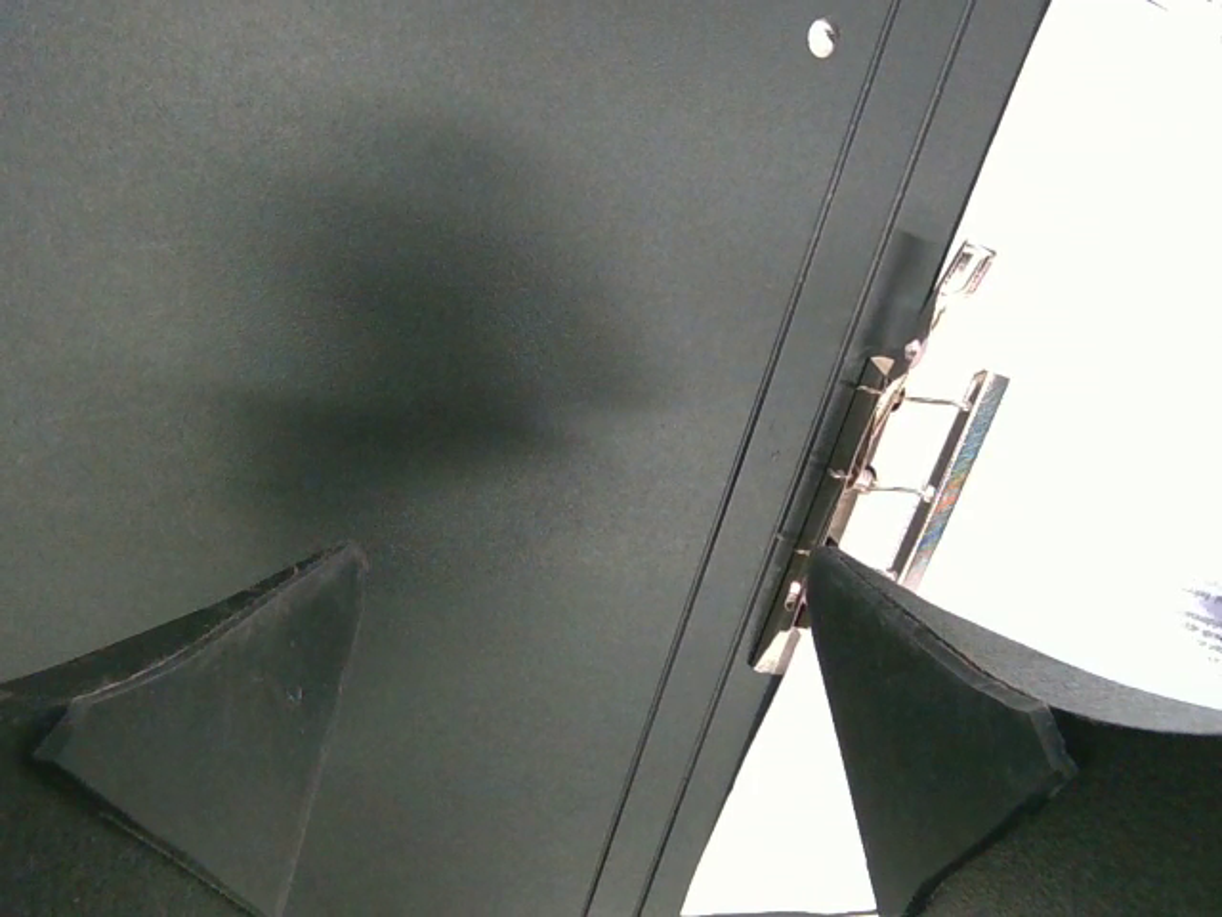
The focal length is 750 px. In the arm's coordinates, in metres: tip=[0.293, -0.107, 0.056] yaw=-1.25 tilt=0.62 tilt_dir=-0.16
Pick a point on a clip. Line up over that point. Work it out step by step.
Clip: pixel (917, 478)
Where the gripper would land: (538, 491)
Offset right in the image ≈ 0.098 m
Offset up in the image ≈ -0.001 m
Image right, in the arm's axes = (cos(yaw), sin(yaw)) = (cos(-1.25), sin(-1.25)) = (0.315, -0.949)
Image up, in the arm's axes = (-sin(yaw), cos(yaw)) = (0.949, 0.315)
Move = offset right × image right + offset up × image up = 0.098 × (0.315, -0.949) + (-0.001) × (0.949, 0.315) = (0.030, -0.093) m
Goal = tip + move = (0.293, -0.107) + (0.030, -0.093) = (0.323, -0.200) m
Distance to move = √(0.030² + (-0.093)²) = 0.098 m
Lined up to begin with (within 0.02 m)? 0.098 ≥ 0.02, so no
